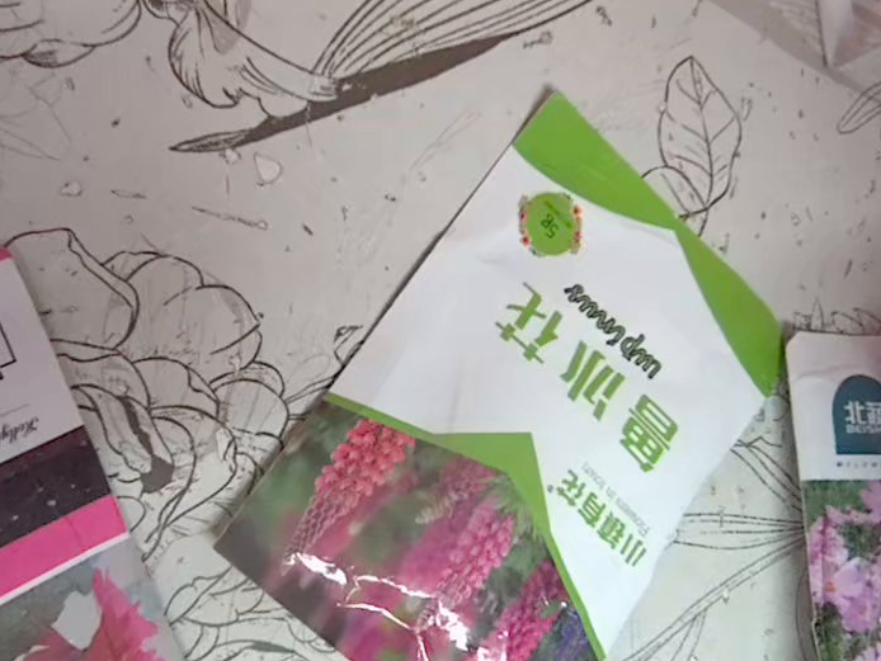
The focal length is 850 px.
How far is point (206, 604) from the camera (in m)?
0.211
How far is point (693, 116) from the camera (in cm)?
25.7
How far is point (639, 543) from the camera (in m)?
0.239
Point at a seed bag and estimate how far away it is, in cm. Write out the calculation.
Position in the image: (461, 513)
Endpoints: (375, 326), (665, 544)
Size in the image = √((665 - 375)² + (544 - 326)²) = 363 px
Actual size ≈ 10.1 cm
Distance = focal length × actual size / size in the image = 850 × 10.1 / 363 = 23.7 cm
